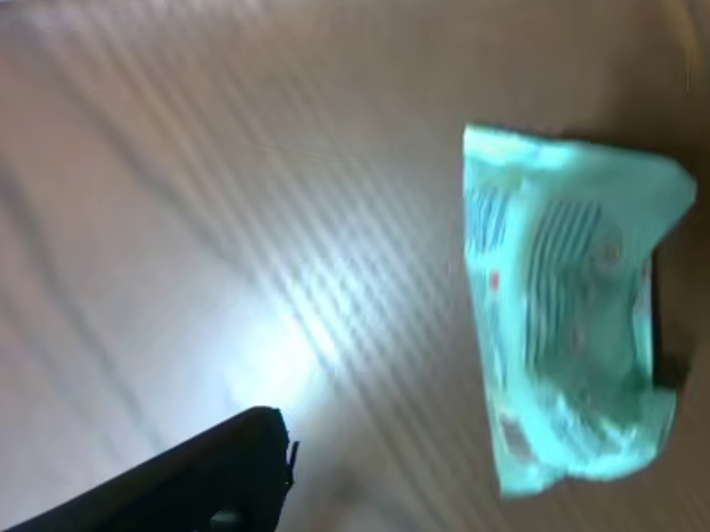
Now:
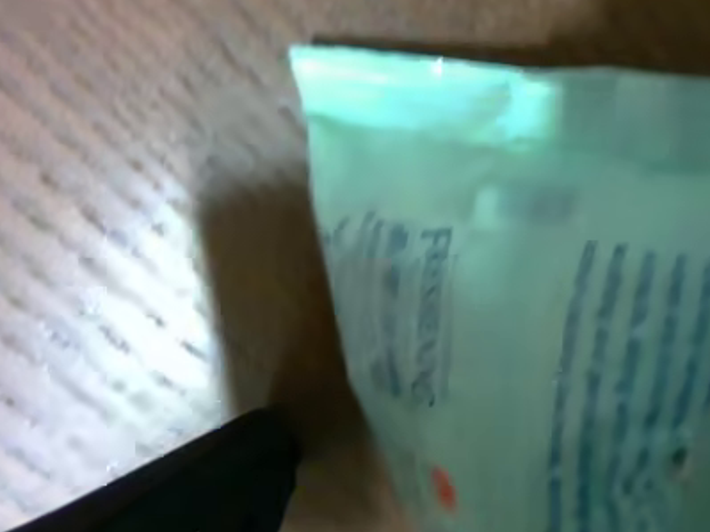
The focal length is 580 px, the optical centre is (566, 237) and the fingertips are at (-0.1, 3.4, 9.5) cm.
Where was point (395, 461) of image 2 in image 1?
[477, 280]
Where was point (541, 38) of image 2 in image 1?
[560, 132]
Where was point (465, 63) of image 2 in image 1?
[526, 138]
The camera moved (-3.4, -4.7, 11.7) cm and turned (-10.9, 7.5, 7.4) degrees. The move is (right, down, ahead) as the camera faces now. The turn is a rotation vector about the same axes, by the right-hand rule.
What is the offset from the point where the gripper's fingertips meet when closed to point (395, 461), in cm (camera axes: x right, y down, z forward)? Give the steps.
Same point in image 1: (477, 280)
Lens distortion: small
With the camera's turn undone = (477, 280) rotated by (10.9, -7.5, -7.4) degrees = (396, 186)
Shift in y = 186 − 461 = -275 px
Pixels from centre = 186 − 237 = -51 px
Depth = (focal length × move down − pixels from centre × move ahead) ÷ shift = (580 × (-4.7) − (-51) × 11.7) ÷ (-275) = (-2726 − (-596.7)) ÷ (-275) = -2129.3 ÷ (-275) = 7.7 cm
Right of the camera = (x − centre x) × depth ÷ focal length = (395 − 566) × 7.7 ÷ 580 = -2.3 cm
Down from the camera = (y − centre y) × depth ÷ focal length = (461 − 237) × 7.7 ÷ 580 = 3.0 cm
From the fingertips = (right, down, depth) − fingertips = (-2.3, 3.0, 7.7) − (-0.1, 3.4, 9.5) = (-2.2, -0.4, -1.8) cm
Between the fingers? maybe
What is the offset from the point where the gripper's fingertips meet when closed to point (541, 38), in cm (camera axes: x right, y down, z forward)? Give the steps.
Same point in image 1: (560, 132)
Lens distortion: small
With the camera's turn undone = (560, 132) rotated by (10.9, -7.5, -7.4) degrees = (459, 18)
Shift in x = 459 − 541 = -82 px
Pixels from centre = 459 − 566 = -107 px
Depth = (focal length × move right − pixels from centre × move ahead) ÷ shift = (580 × (-3.4) − (-107) × 11.7) ÷ (-82) = (-1972 − (-1251.9)) ÷ (-82) = -720.1 ÷ (-82) = 8.8 cm
Right of the camera = (x − centre x) × depth ÷ focal length = (541 − 566) × 8.8 ÷ 580 = -0.4 cm
Down from the camera = (y − centre y) × depth ÷ focal length = (38 − 237) × 8.8 ÷ 580 = -3.0 cm
From the fingertips = (right, down, depth) − fingertips = (-0.4, -3.0, 8.8) − (-0.1, 3.4, 9.5) = (-0.3, -6.4, -0.7) cm
Between the fingers? no
